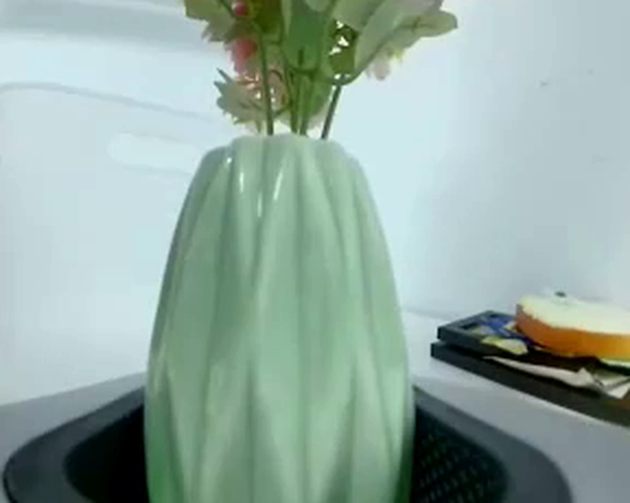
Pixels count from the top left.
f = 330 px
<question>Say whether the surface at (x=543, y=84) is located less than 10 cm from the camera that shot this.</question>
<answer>no</answer>
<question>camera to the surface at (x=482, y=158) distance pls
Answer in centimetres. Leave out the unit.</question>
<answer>42.9</answer>
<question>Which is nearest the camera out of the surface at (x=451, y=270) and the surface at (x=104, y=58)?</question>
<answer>surface at (x=451, y=270)</answer>
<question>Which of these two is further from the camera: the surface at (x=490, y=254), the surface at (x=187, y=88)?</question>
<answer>surface at (x=187, y=88)</answer>
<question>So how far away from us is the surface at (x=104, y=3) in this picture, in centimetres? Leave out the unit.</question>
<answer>84.4</answer>
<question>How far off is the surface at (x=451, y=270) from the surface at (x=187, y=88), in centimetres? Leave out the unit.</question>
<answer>106.0</answer>
